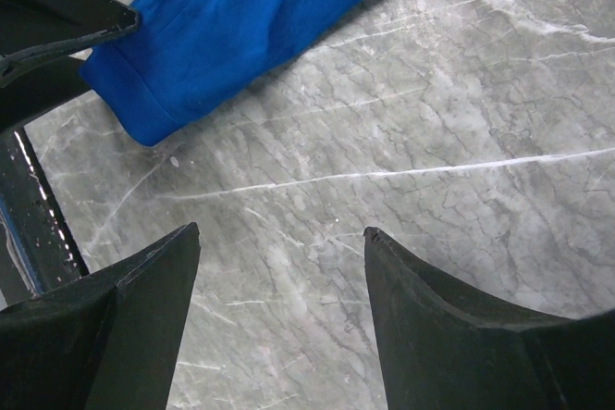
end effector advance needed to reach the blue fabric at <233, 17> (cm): 13.5
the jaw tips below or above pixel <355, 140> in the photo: below
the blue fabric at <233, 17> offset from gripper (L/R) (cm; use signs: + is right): -2.9
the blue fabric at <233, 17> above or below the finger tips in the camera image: above
